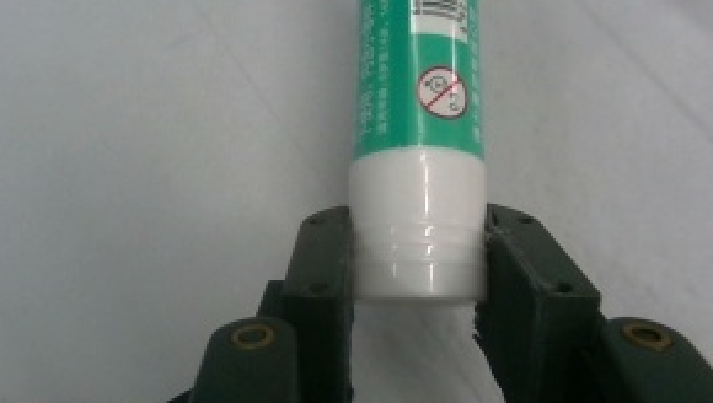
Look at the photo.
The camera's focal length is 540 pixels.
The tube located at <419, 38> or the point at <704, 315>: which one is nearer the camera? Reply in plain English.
The tube located at <419, 38> is closer.
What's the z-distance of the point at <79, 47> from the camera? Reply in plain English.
Close to 161 millimeters.
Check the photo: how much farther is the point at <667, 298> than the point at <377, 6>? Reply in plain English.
Around 27 millimeters, I think.
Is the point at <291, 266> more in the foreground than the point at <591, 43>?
Yep
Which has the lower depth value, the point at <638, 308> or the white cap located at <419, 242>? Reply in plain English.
Pretty sure it's the white cap located at <419, 242>.
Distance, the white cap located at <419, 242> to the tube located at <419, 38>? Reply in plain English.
roughly 37 millimeters
